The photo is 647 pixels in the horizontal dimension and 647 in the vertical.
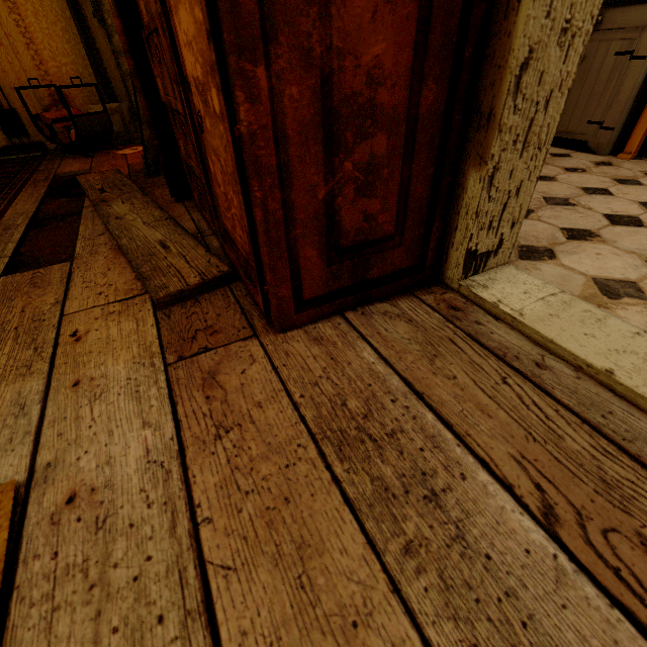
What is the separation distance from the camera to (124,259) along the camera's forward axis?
127 centimetres

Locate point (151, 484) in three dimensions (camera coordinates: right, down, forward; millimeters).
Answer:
(-309, 289, 579)

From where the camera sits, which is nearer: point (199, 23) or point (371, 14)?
point (371, 14)

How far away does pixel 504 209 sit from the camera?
0.91 m

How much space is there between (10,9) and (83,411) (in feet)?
12.7

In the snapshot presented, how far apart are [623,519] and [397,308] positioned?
2.03ft

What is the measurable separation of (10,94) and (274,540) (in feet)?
14.0

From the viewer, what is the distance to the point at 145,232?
136cm

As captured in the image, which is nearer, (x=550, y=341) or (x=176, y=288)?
(x=550, y=341)

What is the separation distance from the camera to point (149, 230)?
136 centimetres

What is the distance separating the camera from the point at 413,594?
448mm

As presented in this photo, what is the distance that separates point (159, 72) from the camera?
1303mm

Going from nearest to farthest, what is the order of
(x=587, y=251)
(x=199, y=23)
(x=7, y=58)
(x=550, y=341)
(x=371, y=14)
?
(x=371, y=14)
(x=199, y=23)
(x=550, y=341)
(x=587, y=251)
(x=7, y=58)

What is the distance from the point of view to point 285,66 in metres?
0.55

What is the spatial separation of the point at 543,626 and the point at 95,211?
2193 mm

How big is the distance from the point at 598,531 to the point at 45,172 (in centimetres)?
346

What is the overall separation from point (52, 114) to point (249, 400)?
11.7 feet

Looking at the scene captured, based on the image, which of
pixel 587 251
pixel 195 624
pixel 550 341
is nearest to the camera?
pixel 195 624

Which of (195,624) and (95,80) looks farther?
(95,80)

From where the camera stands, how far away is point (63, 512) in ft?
1.80

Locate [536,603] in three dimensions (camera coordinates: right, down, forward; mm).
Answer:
(287, 377, 436)

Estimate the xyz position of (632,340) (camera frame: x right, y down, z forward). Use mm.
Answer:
(738, 40, 773)

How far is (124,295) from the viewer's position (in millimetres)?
1063
